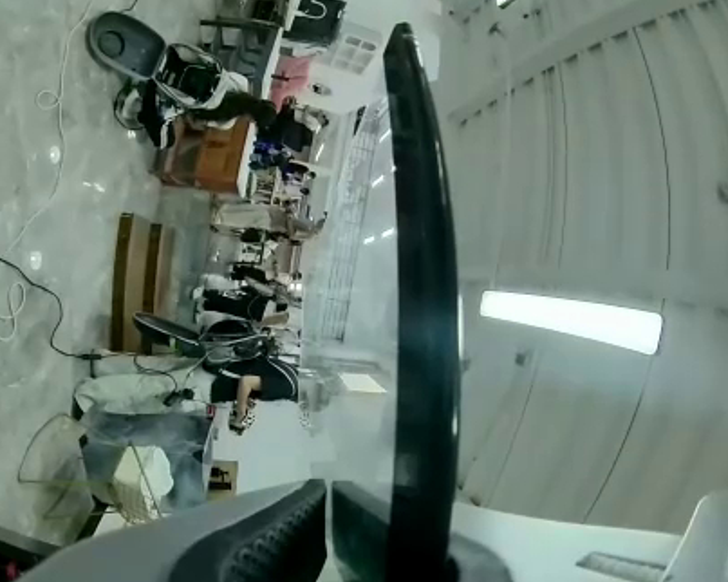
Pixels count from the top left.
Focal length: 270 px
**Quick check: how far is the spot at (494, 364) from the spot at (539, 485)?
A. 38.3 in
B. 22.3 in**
A. 38.3 in

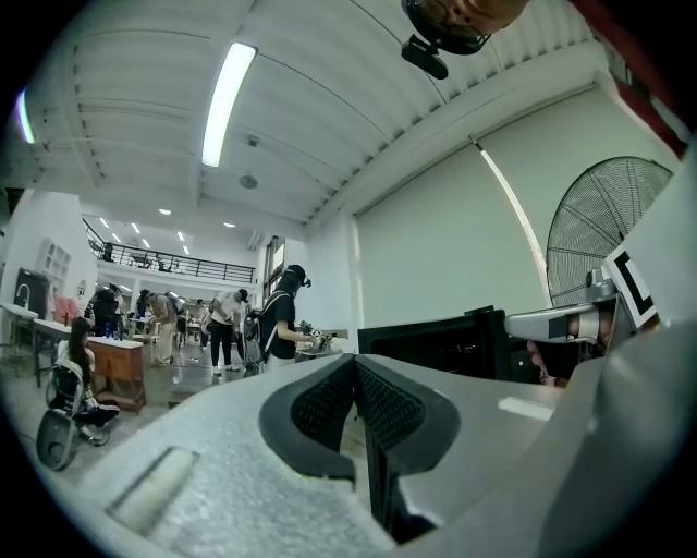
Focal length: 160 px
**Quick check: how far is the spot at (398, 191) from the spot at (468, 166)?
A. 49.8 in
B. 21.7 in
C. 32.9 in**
C. 32.9 in

